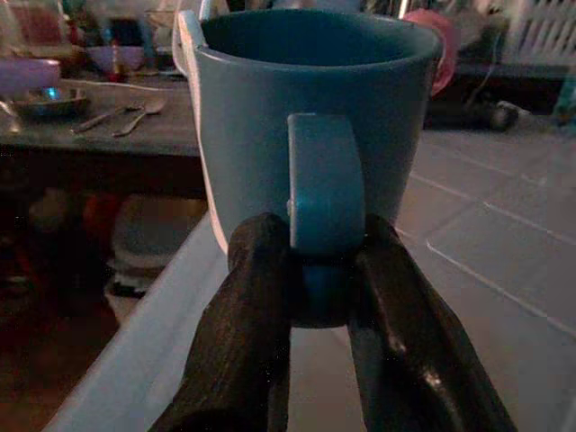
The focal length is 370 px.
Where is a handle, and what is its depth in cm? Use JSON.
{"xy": [327, 209], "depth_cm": 7.2}
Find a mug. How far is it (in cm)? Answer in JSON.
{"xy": [310, 98], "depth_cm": 8.4}
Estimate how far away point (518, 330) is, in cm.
19.6
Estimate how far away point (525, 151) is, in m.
0.460
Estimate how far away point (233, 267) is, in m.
0.076
